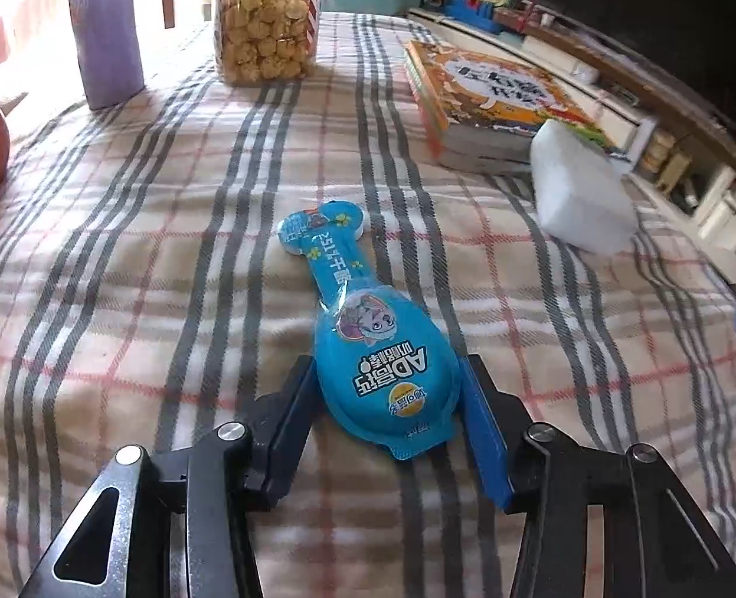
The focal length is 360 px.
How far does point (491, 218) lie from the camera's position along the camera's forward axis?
17.0cm

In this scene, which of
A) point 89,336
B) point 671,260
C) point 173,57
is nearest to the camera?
point 89,336

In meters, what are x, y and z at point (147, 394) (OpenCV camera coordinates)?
(-0.075, 0.034, 0.105)

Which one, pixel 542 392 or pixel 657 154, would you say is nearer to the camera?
pixel 542 392

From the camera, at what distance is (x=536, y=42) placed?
102.4 cm

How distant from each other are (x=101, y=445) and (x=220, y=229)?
108 mm

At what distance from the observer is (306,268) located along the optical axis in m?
0.15

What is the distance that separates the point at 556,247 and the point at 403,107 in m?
0.16

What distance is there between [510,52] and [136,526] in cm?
157.1

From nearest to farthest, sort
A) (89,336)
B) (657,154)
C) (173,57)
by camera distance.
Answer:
(89,336) → (173,57) → (657,154)

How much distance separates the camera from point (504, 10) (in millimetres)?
1050

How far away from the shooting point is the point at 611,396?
0.12 m

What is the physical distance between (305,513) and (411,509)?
0.107 feet

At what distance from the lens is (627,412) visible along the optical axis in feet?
0.40

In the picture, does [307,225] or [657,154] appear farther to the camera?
[657,154]

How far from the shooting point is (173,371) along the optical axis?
0.11m

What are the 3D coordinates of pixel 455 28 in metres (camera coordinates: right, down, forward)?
(0.363, -1.148, 1.208)

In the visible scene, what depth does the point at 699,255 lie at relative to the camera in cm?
17.9

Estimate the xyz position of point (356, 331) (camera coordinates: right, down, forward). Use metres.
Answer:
(-0.004, 0.010, 0.116)

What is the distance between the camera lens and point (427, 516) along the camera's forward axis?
0.327 feet

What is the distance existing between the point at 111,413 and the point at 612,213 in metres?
0.23

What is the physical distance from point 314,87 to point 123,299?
224mm

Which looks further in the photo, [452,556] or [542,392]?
[542,392]
